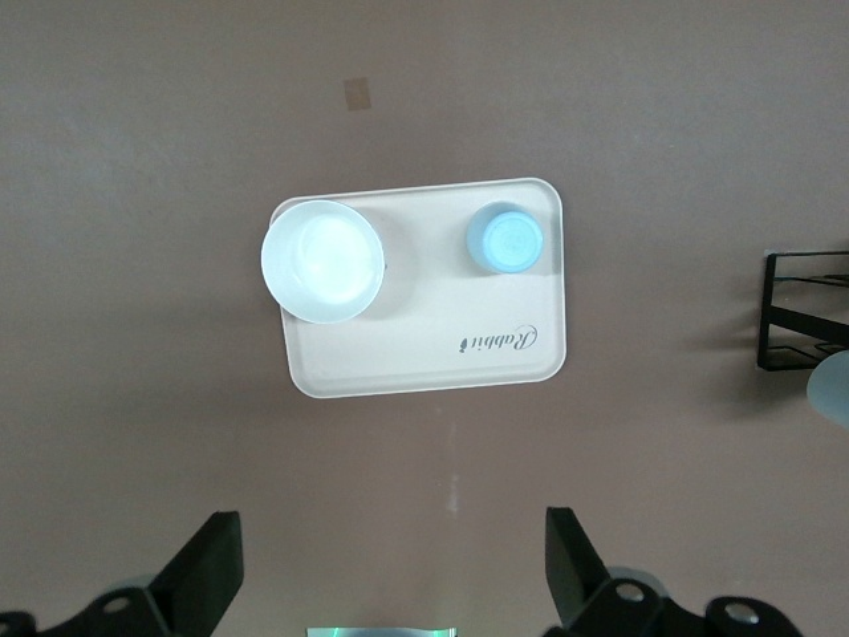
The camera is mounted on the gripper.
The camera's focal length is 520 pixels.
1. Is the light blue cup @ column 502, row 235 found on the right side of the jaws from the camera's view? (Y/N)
Y
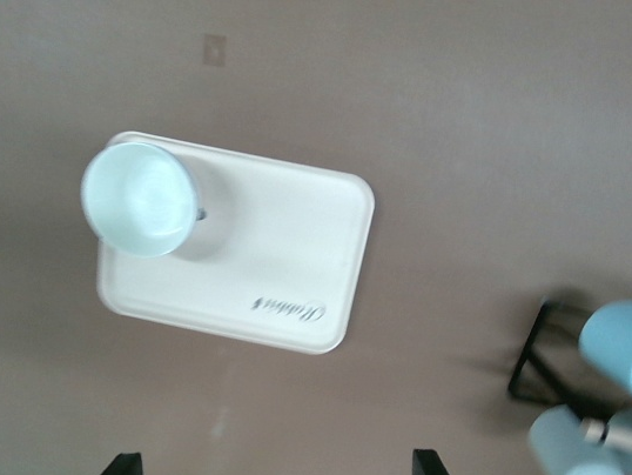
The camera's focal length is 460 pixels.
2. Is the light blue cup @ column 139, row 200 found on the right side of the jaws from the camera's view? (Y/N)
N
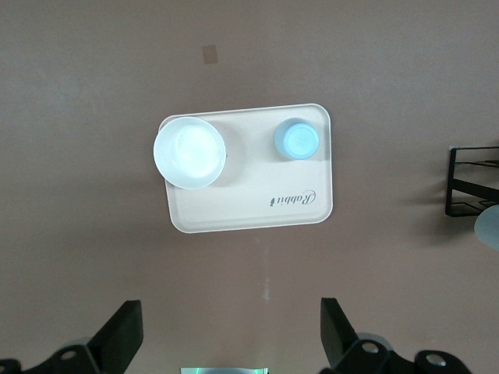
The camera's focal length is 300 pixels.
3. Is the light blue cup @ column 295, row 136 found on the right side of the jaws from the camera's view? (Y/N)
Y
